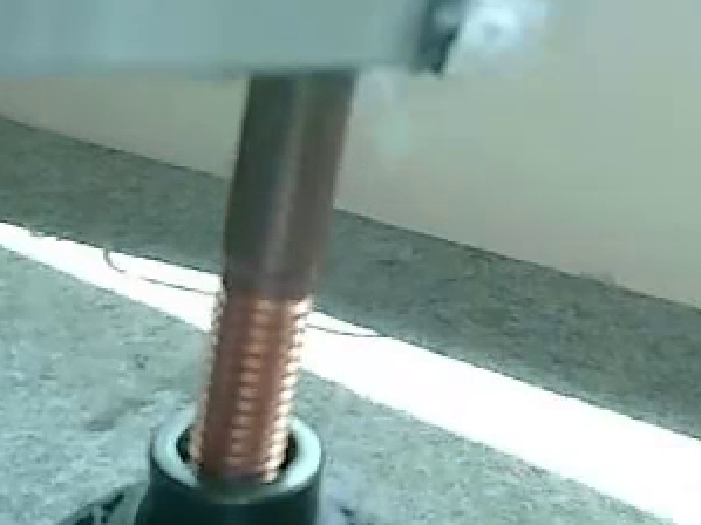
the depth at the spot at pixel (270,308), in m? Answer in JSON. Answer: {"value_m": 0.102}
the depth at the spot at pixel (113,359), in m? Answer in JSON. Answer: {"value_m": 0.426}
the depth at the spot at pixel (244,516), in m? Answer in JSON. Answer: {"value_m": 0.108}
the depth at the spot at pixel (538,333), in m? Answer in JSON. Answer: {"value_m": 0.459}
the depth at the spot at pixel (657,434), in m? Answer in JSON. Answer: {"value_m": 0.394}
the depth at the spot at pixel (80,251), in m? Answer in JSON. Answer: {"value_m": 0.519}
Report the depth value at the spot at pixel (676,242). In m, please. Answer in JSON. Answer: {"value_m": 0.485}
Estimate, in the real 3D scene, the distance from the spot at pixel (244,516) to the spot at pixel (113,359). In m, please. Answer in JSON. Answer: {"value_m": 0.330}
